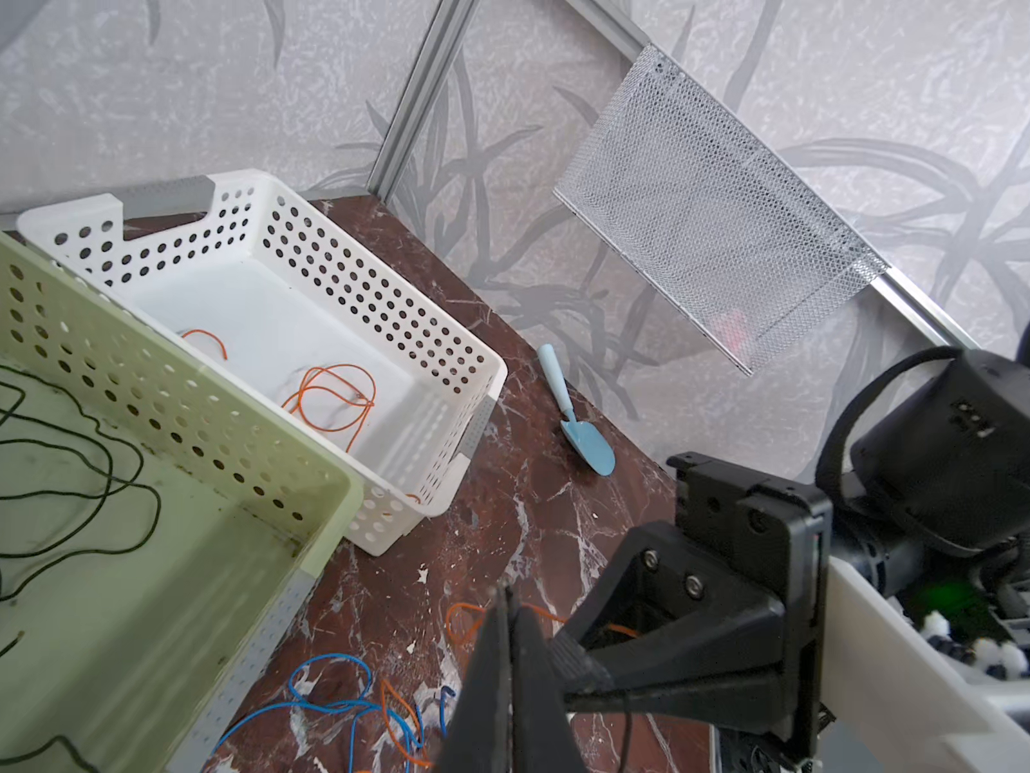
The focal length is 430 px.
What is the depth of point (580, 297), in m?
0.714
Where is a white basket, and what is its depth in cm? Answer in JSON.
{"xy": [257, 275], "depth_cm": 43.5}
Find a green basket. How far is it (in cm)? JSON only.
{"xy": [154, 629], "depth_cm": 23.3}
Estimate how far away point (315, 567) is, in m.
0.223
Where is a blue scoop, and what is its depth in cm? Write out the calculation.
Position in the image: (584, 436)
Opposite edges: (537, 354), (608, 475)
Size in pixels = √((608 − 537)² + (475 − 354)²) = 140 px
Actual size ≈ 19.2 cm
Distance from the camera = focal length × actual size / size in pixels = 430 × 19.2 / 140 = 59.0 cm
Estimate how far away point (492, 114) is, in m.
0.653
